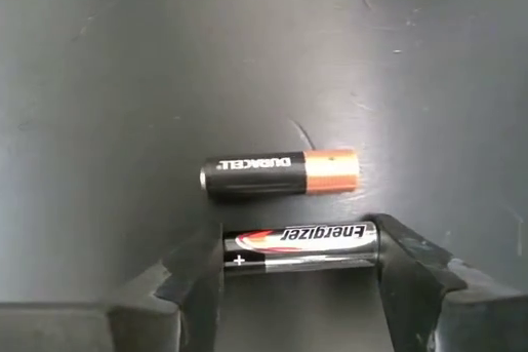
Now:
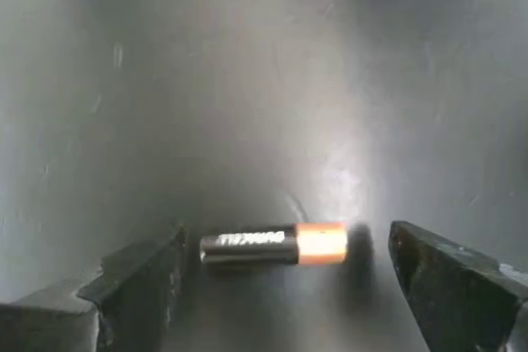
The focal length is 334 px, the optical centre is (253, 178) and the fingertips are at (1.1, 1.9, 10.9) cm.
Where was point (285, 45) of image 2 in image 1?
out of view
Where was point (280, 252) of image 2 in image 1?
[286, 178]
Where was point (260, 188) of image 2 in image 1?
[262, 116]
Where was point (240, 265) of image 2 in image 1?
[243, 190]
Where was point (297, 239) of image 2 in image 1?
[305, 165]
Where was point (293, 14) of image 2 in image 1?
out of view
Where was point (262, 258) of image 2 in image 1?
[268, 184]
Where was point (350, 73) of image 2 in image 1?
out of view
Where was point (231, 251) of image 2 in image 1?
[233, 177]
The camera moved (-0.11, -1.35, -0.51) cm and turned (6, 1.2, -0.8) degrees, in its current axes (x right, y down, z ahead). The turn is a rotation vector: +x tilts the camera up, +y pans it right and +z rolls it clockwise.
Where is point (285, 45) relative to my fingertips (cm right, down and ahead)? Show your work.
In image 1: out of view, so can't triangulate
Depth by eye ~ 14.5 cm
Right of the camera = (x - centre x) * depth / focal length = (285 - 253) * 14.5 / 334 = 1.4 cm
Down from the camera = (y - centre y) * depth / focal length = (45 - 178) * 14.5 / 334 = -5.8 cm
From the fingertips = (right, down, depth) - fingertips = (1.4, -5.8, 14.5) - (1.1, 1.9, 10.9) = (0.3, -7.7, 3.6) cm
Is that point where the fingertips would close? no
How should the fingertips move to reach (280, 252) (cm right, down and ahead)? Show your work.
In image 1: (286, 178)
Lens distortion: small
Corrected for the turn = (286, 178) rotated by (-6, -1.2, 0.8) degrees = (279, 213)
Parallax in y = 213 - 252 = -39 px
Pixels from centre = 213 - 178 = 35 px
Depth = (focal length * move down - pixels from centre * move ahead) / parallax = (334 * (-1.35) - 35 * (-0.51)) / (-39) = (-450.9 - (-17.85)) / (-39) = -433.05 / (-39) = 11.1 cm
Right of the camera = (x - centre x) * depth / focal length = (280 - 253) * 11.1 / 334 = 0.9 cm
Down from the camera = (y - centre y) * depth / focal length = (252 - 178) * 11.1 / 334 = 2.5 cm
From the fingertips = (right, down, depth) - fingertips = (0.9, 2.5, 11.1) - (1.1, 1.9, 10.9) = (-0.2, 0.6, 0.2) cm
Is that point where the fingertips would close? yes
